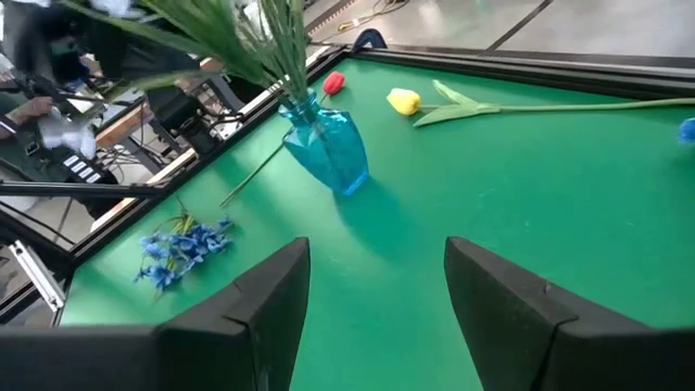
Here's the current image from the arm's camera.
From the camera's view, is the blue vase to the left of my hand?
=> yes
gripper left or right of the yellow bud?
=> left
